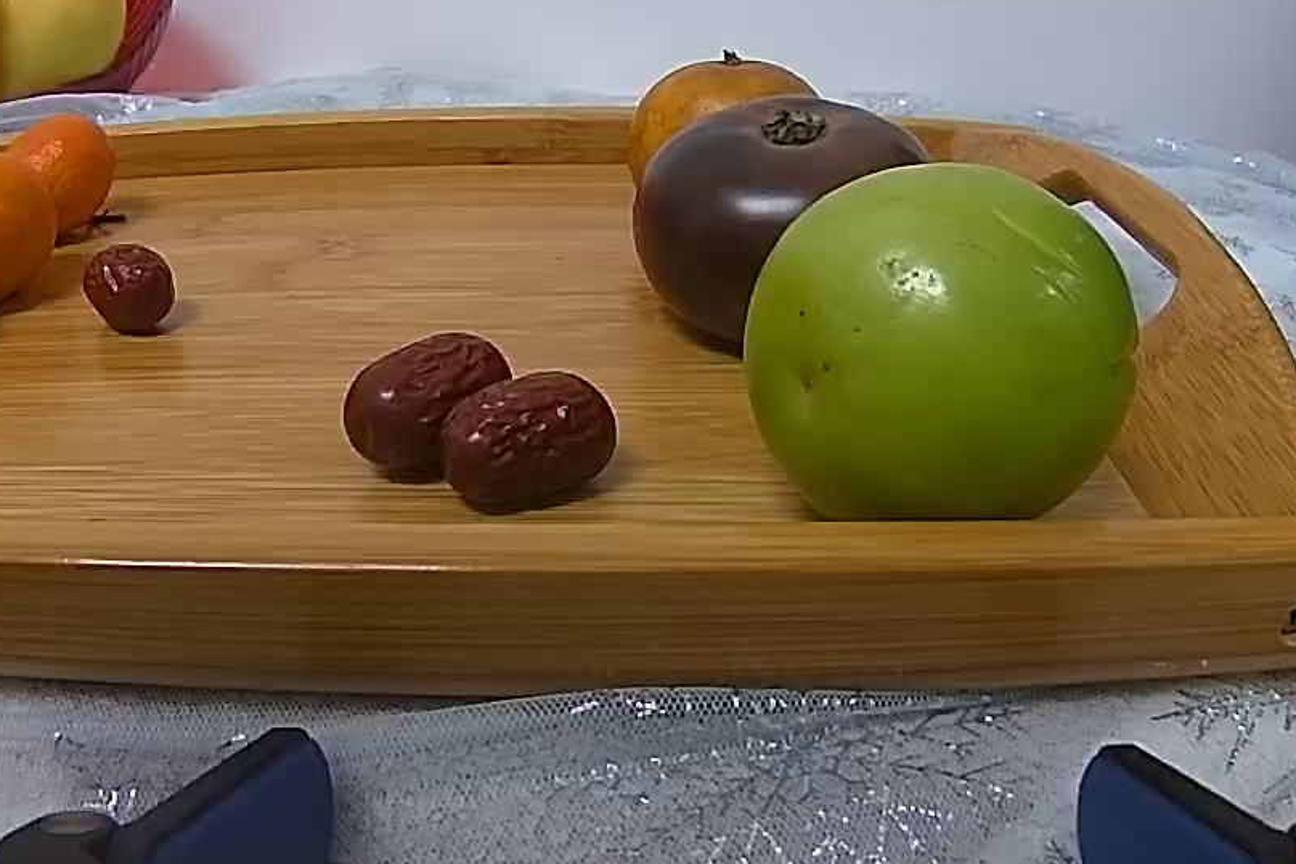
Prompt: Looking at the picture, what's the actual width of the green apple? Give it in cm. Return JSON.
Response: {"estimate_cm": 5.8}

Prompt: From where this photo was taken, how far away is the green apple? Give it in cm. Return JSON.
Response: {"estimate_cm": 15.8}

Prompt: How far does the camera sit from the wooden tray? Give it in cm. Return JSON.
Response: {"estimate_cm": 16.1}

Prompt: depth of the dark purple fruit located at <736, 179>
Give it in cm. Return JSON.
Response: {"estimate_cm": 23.4}

